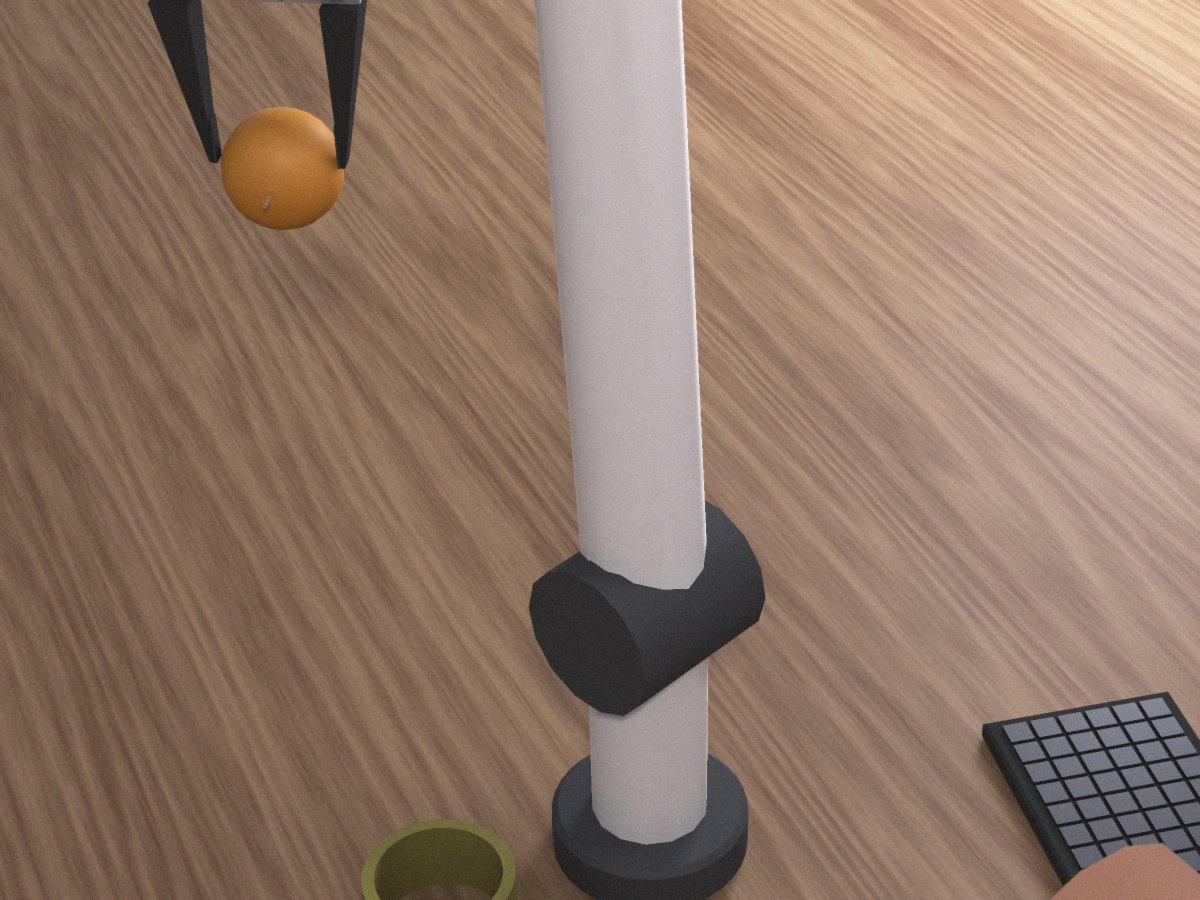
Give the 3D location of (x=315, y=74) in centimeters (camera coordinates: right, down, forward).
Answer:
(-29.2, -38.6, 229.0)

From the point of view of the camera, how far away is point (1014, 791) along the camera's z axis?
1416 mm

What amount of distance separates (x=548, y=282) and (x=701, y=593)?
0.74 m

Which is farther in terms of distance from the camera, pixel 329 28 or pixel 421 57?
pixel 421 57

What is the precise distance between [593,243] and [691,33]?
1281 mm

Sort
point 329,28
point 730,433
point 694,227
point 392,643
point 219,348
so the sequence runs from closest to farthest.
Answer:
point 329,28, point 392,643, point 730,433, point 219,348, point 694,227

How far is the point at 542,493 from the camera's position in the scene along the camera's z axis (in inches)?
66.72

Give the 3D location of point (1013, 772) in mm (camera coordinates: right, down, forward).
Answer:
(263, 205, 1418)

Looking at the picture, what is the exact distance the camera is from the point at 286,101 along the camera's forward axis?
224.2cm

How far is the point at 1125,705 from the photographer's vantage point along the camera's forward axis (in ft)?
4.80

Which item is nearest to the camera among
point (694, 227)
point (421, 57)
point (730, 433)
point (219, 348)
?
point (730, 433)

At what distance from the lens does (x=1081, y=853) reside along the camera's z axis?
135.6 cm

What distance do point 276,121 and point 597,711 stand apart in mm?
401

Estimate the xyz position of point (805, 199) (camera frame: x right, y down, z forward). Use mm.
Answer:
(190, -231, 2055)

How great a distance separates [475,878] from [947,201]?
0.93 meters

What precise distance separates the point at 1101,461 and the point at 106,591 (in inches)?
29.71

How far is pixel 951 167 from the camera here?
2.10 metres

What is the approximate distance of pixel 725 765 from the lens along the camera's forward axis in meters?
1.40

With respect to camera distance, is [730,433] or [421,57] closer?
[730,433]

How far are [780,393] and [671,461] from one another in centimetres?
61.7

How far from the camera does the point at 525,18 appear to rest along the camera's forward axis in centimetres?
239.0

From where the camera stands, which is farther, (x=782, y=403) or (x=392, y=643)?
(x=782, y=403)

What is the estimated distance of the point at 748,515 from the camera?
166.7 centimetres
